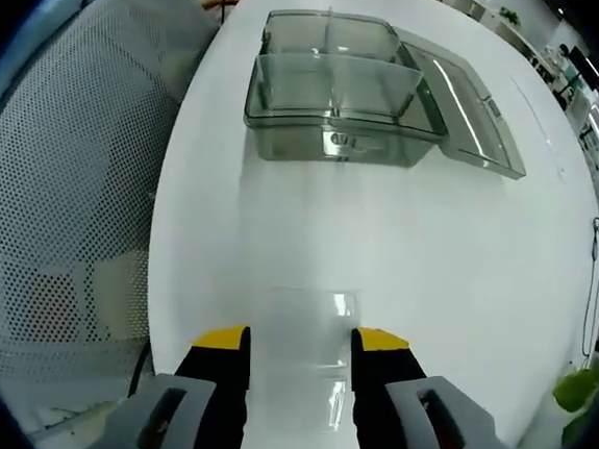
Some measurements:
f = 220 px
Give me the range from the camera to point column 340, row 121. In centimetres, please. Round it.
10 cm.
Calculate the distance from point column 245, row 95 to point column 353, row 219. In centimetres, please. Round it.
About 14 cm.
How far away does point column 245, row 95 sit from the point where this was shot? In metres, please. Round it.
Roughly 0.16 m.
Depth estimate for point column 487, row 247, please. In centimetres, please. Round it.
13 cm from the camera.
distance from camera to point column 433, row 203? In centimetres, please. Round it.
14 cm from the camera.
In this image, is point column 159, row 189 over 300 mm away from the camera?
Nope.
